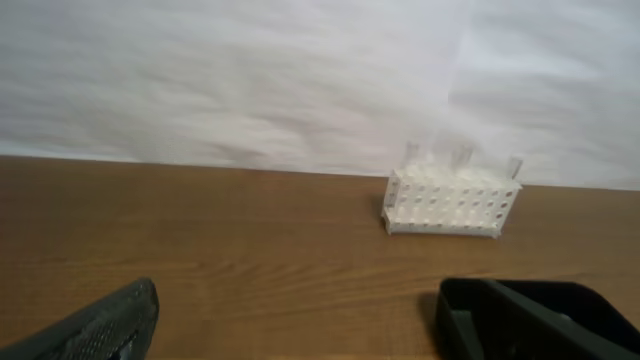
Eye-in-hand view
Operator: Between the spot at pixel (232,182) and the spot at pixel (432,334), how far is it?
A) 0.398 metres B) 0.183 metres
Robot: A) 0.398 metres
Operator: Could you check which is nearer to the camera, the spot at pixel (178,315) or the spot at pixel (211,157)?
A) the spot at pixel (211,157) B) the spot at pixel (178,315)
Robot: B) the spot at pixel (178,315)
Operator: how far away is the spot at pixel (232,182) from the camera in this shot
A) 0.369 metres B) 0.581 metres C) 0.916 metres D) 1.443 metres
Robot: B) 0.581 metres
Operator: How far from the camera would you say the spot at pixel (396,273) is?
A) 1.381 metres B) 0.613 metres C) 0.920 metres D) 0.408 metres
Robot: D) 0.408 metres
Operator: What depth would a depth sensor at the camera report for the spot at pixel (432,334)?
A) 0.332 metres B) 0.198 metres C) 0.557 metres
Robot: A) 0.332 metres
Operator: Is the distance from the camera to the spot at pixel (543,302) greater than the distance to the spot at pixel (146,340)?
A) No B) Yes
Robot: B) Yes
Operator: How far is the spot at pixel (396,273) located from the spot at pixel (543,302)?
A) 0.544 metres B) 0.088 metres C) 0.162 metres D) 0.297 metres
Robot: C) 0.162 metres
